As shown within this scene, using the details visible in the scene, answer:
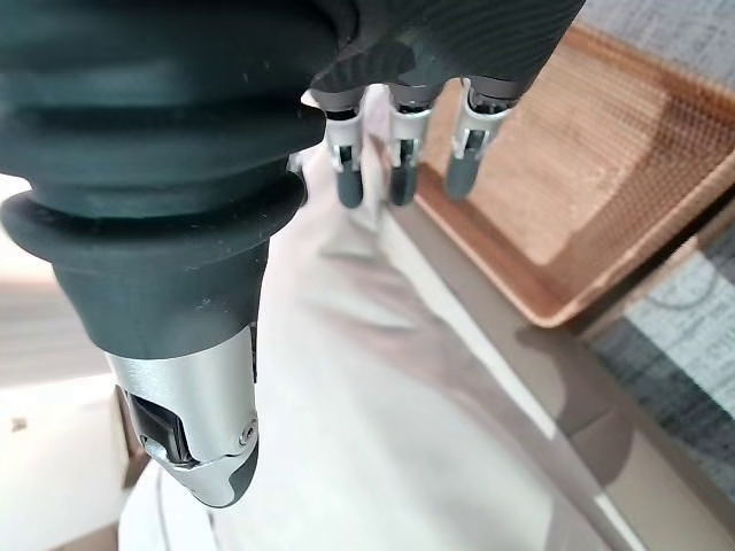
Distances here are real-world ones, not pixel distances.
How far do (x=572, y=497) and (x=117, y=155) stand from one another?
0.506 m

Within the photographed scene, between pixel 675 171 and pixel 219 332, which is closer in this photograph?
pixel 219 332

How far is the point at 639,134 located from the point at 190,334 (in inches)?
24.65

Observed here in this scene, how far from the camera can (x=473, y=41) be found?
0.091m

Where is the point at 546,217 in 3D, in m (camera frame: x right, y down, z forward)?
(0.300, -0.117, 0.569)

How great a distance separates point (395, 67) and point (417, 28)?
15 mm

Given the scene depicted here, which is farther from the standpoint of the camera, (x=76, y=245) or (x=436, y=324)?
(x=436, y=324)

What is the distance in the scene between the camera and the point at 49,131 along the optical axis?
0.129ft

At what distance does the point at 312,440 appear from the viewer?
1.502ft

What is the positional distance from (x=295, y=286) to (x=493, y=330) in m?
0.287

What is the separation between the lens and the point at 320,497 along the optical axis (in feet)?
1.451

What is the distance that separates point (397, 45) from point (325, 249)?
0.480 metres

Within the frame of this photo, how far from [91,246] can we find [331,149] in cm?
12.0

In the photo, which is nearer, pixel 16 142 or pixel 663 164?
pixel 16 142

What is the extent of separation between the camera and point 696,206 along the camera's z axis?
15.60 inches

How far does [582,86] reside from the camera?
0.534 meters

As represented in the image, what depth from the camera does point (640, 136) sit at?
483 millimetres

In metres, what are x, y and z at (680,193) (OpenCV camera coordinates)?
(0.403, -0.123, 0.450)

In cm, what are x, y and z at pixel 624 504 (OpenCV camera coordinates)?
(29.7, 23.3, 39.9)

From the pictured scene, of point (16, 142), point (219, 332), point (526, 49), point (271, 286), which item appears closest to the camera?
point (16, 142)

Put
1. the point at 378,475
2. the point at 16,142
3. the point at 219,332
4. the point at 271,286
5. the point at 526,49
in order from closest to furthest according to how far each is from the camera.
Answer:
the point at 16,142, the point at 219,332, the point at 526,49, the point at 378,475, the point at 271,286

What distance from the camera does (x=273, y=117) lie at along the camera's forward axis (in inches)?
2.21

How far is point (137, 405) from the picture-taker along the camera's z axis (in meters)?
0.062
